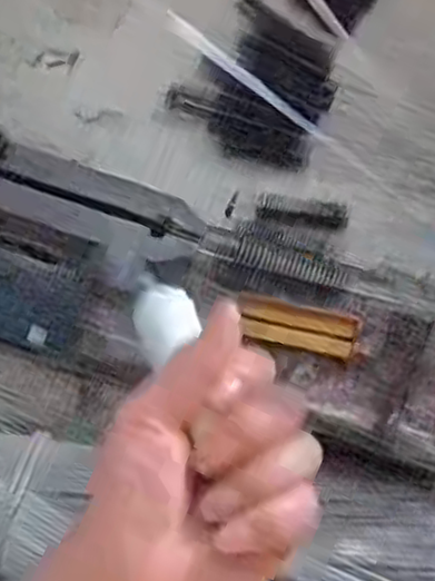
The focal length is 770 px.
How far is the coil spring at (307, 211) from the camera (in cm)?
51.2
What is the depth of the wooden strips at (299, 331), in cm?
44.7
